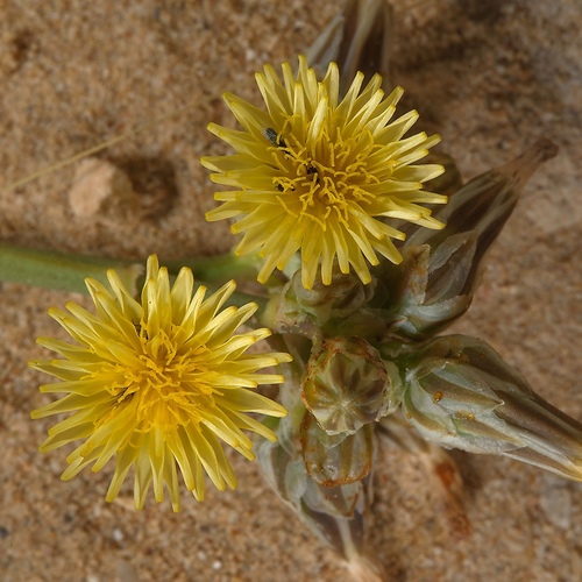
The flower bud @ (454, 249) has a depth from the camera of 8.5cm.
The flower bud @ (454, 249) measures 0.6cm across.
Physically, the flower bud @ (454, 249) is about 1.6cm in length.
